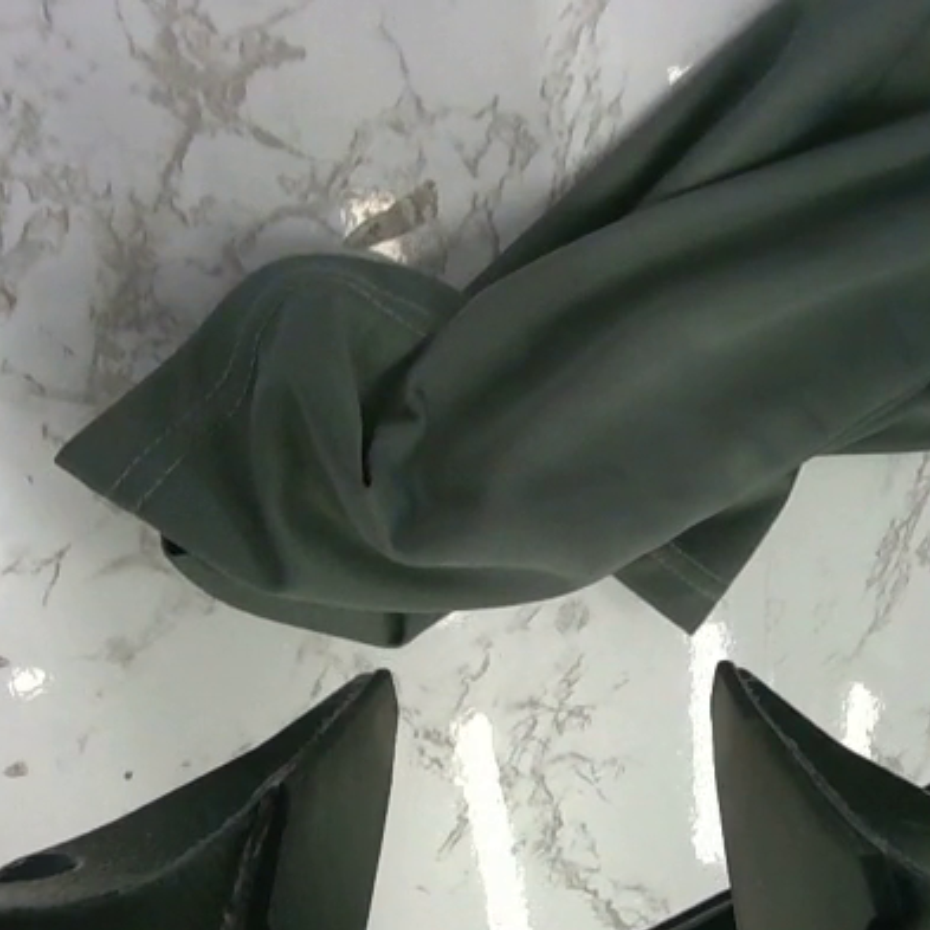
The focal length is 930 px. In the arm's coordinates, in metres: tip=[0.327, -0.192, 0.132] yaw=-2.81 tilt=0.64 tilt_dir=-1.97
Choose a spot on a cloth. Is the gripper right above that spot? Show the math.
Cloth: pixel (909, 223)
Spot straight below the gripper: (434, 566)
Gap right in the image: about 0.155 m
Gap up in the image: about 0.061 m
Image right, in the arm's axes = (cos(yaw), sin(yaw)) = (cos(-2.81), sin(-2.81)) = (-0.946, -0.326)
Image up, in the arm's axes = (-sin(yaw), cos(yaw)) = (0.326, -0.946)
Move = gap right * image right + gap up * image up = 0.155 * (-0.946, -0.326) + 0.061 * (0.326, -0.946) = (-0.127, -0.108) m
New position = tip + move = (0.327, -0.192) + (-0.127, -0.108) = (0.200, -0.300) m
Distance to move = sqrt((-0.127)^2 + (-0.108)^2) = 0.167 m
Lined up (within 0.02 m)? 0.167 >= 0.02, so no
